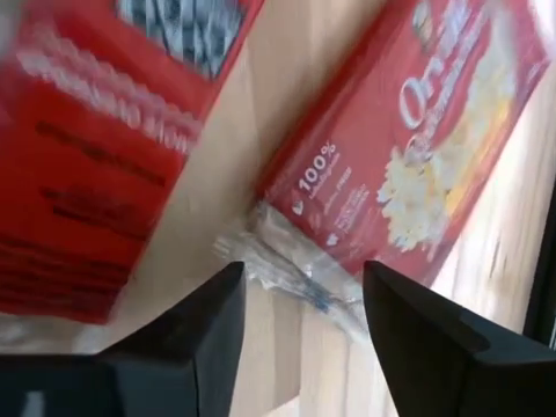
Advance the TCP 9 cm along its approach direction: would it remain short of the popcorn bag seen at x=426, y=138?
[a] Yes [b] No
[b] No

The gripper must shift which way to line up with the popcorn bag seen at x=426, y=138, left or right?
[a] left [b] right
[b] right

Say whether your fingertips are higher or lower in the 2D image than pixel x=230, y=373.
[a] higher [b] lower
[a] higher

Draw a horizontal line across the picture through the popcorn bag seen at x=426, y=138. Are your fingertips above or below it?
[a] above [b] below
[b] below

